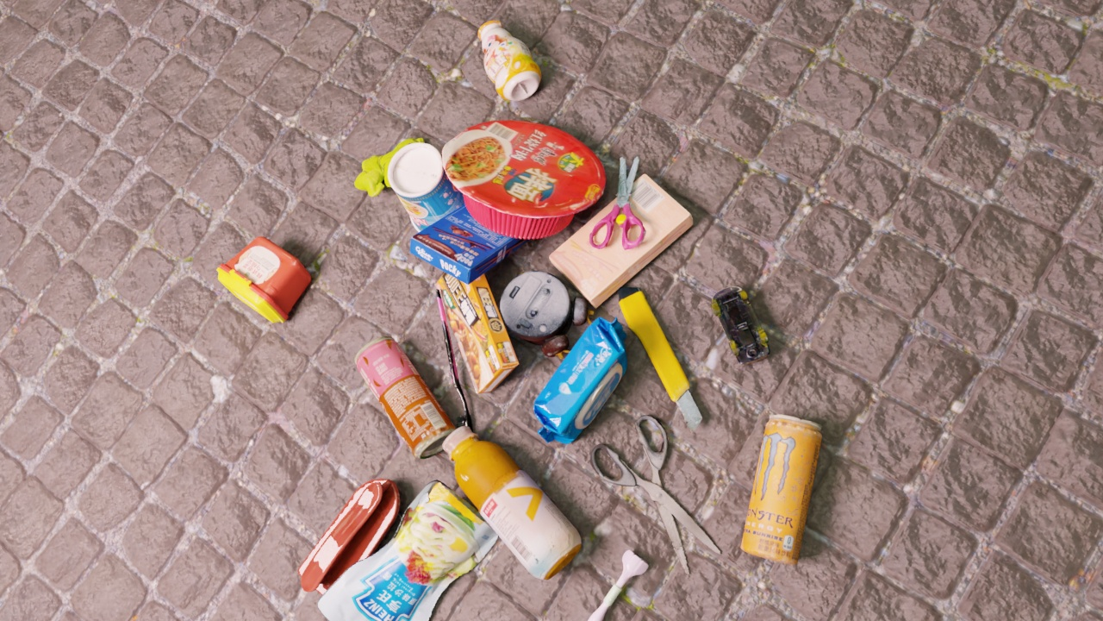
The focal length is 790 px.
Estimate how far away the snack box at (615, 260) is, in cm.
94.5
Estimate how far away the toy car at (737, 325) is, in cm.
88.9
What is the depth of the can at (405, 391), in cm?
93.6
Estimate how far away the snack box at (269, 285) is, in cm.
100.9
